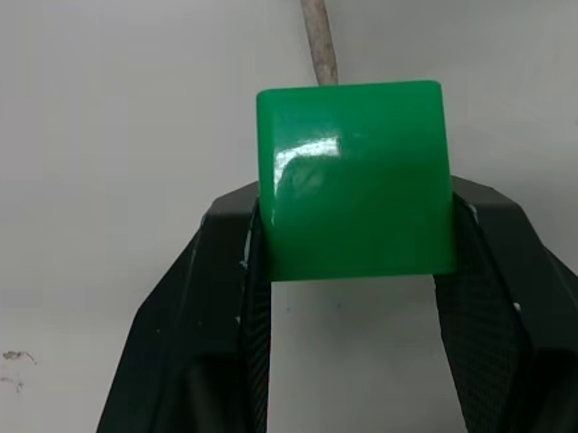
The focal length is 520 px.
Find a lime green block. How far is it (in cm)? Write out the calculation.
Position in the image: (355, 175)
Endpoints: (350, 85), (359, 276)
Size in pixels = √((359 - 350)² + (276 - 85)²) = 191 px
True size ≈ 2.9 cm
Distance from the camera = focal length × true size / size in pixels = 520 × 2.9 / 191 = 7.9 cm
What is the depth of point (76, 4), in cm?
13.5
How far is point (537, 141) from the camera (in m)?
0.119
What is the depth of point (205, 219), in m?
0.077
